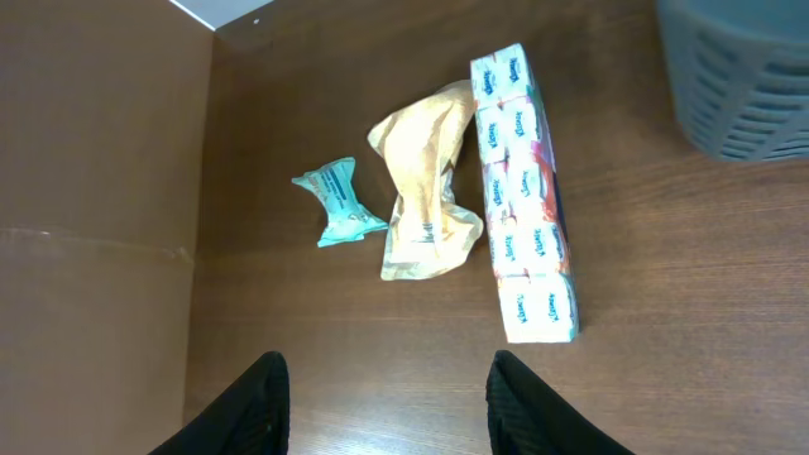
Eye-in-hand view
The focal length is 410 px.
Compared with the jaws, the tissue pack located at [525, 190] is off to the right.
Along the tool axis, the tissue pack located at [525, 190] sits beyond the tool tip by 26.4 centimetres.
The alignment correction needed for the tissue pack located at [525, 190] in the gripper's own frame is 10.4 centimetres to the right and 5.5 centimetres down.
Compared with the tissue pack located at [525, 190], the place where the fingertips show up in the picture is lower.
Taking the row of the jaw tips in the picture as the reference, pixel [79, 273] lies above it.
